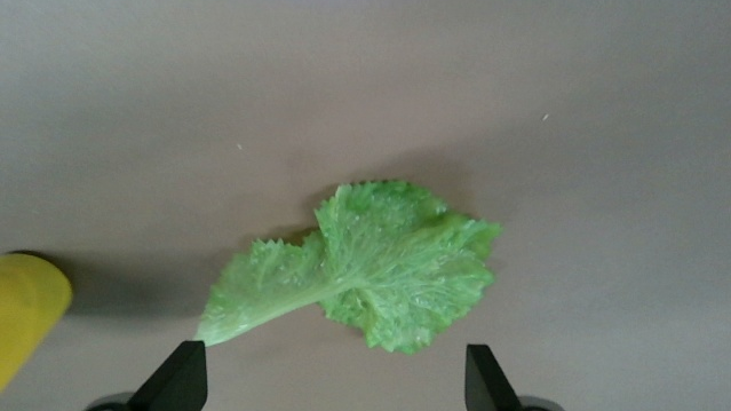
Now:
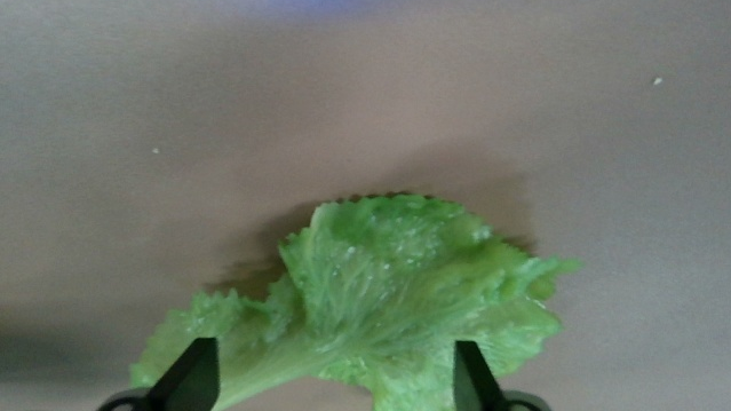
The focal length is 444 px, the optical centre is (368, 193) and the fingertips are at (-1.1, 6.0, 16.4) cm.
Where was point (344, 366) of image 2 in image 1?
[345, 309]
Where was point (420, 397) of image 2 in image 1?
[398, 328]
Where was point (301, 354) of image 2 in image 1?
[323, 284]
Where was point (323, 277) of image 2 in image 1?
[339, 232]
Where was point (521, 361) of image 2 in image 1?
[469, 306]
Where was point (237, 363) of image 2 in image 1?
[279, 290]
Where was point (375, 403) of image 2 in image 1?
[367, 332]
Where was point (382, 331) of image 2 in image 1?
[376, 271]
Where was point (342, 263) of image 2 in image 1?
[351, 226]
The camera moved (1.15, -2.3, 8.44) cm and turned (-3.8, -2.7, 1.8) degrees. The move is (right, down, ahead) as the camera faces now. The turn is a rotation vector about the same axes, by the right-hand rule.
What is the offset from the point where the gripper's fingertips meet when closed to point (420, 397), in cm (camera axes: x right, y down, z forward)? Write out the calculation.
Same point in image 1: (398, 328)
Lens distortion: small
Corrected for the turn = (398, 328) rotated by (3.8, 2.7, -1.8) degrees = (422, 296)
Disparity in y = 296 - 397 = -101 px
Pixels from centre = 296 - 193 = 103 px
Depth = (focal length · move down - pixels from centre · move ahead) / disparity = (444 · (-2.3) - 103 · 8.44) / (-101) = (-1021.2 - 869.32) / (-101) = -1890.52 / (-101) = 18.7 cm
Right of the camera = (x - centre x) · depth / focal length = (420 - 368) · 18.7 / 444 = 2.2 cm
Down from the camera = (y - centre y) · depth / focal length = (397 - 193) · 18.7 / 444 = 8.6 cm
Offset = (right, down, depth) - fingertips = (2.2, 8.6, 18.7) - (-1.1, 6.0, 16.4) = (3.3, 2.6, 2.3) cm
Between the fingers? no
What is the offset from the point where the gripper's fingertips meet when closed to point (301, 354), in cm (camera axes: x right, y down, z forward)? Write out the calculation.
Same point in image 1: (323, 284)
Lens distortion: small
Corrected for the turn = (323, 284) rotated by (3.8, 2.7, -1.8) degrees = (347, 254)
Disparity in y = 254 - 354 = -100 px
Pixels from centre = 254 - 193 = 61 px
Depth = (focal length · move down - pixels from centre · move ahead) / disparity = (444 · (-2.3) - 61 · 8.44) / (-100) = (-1021.2 - 514.84) / (-100) = -1536.04 / (-100) = 15.4 cm
Right of the camera = (x - centre x) · depth / focal length = (301 - 368) · 15.4 / 444 = -2.3 cm
Down from the camera = (y - centre y) · depth / focal length = (354 - 193) · 15.4 / 444 = 5.6 cm
Offset = (right, down, depth) - fingertips = (-2.3, 5.6, 15.4) - (-1.1, 6.0, 16.4) = (-1.2, -0.4, -1.0) cm
Between the fingers? yes
